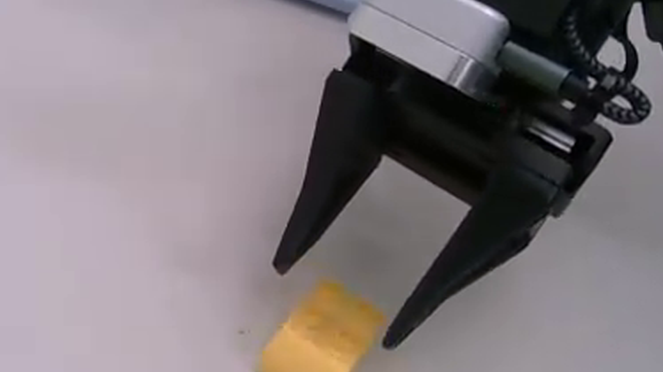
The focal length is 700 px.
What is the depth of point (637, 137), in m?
0.430
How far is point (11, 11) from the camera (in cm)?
41.1
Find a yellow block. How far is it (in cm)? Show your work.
Location: (330, 330)
Edge pixels: (287, 320), (352, 367)
Span in pixels = √((352 − 287)² + (367 − 320)²) = 80 px
Physical span ≈ 3.0 cm
Depth = focal length × physical span ÷ span in pixels = 700 × 3.0 ÷ 80 = 26.2 cm
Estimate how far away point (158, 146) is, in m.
0.356
